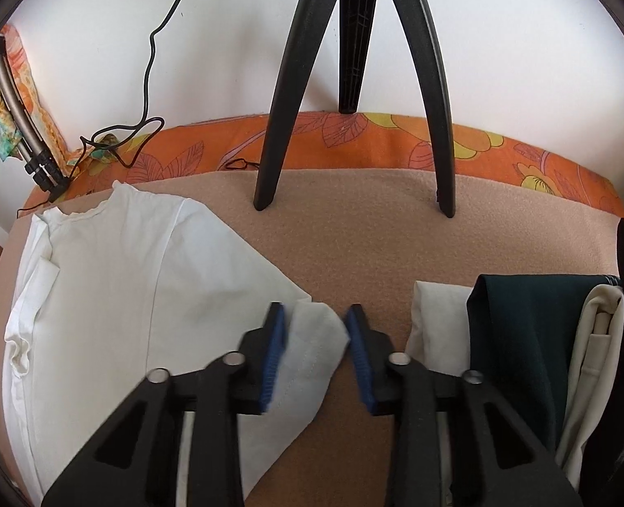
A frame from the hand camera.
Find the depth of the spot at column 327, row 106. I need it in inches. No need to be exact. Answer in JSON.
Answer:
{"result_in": 9}
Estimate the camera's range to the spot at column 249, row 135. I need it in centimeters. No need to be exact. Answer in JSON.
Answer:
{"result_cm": 21}
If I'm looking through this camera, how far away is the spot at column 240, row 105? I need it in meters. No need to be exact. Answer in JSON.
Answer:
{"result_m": 0.22}
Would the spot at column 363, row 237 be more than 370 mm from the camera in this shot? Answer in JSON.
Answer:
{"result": false}
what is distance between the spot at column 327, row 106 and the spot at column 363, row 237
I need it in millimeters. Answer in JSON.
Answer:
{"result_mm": 152}
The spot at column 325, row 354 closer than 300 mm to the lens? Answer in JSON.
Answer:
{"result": true}
